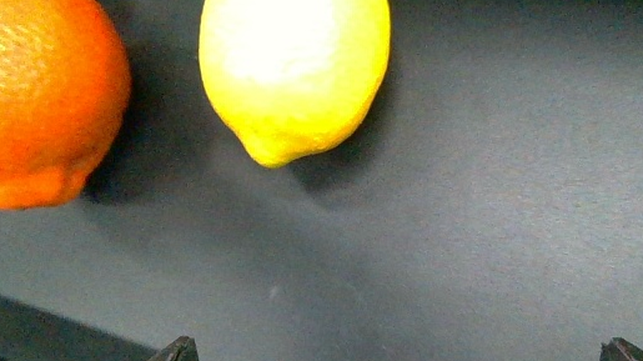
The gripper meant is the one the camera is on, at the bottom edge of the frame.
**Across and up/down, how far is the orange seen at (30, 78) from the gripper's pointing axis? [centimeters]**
11.1 cm to the left, 3.7 cm up

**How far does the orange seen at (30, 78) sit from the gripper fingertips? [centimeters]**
roughly 14.5 cm

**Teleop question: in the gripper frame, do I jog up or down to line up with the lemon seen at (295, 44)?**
up

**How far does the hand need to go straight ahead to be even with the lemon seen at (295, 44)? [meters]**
roughly 0.076 m

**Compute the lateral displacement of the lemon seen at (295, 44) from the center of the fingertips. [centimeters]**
2.5 cm to the left

